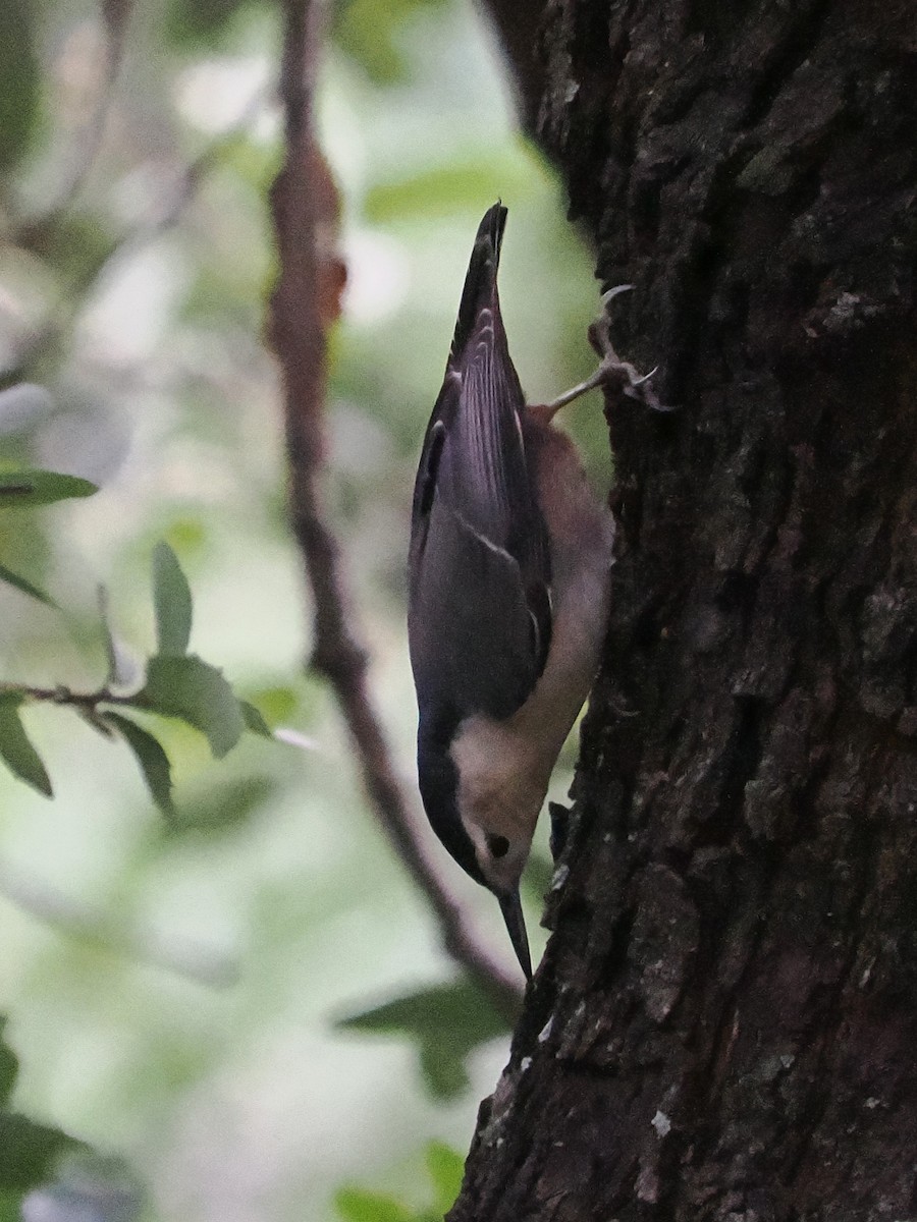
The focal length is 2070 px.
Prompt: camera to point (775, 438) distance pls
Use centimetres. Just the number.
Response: 28.1

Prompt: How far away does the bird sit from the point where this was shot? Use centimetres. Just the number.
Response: 37.0

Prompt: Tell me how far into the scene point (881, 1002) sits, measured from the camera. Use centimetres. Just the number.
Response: 26.9

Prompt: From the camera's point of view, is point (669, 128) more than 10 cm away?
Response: yes

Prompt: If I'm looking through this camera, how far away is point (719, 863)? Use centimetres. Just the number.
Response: 28.1

